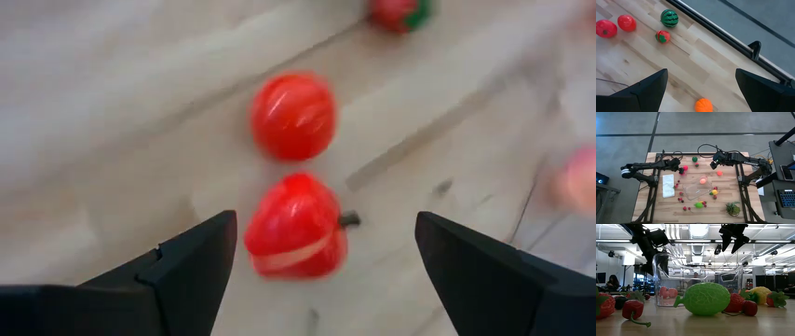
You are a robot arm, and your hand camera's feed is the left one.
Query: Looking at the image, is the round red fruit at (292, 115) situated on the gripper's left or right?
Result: left
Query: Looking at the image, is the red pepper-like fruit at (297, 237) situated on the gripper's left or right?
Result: left
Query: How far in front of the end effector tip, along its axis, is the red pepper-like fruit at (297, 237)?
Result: 1.4 inches
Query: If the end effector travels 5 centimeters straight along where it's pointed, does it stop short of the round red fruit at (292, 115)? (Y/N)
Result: Y
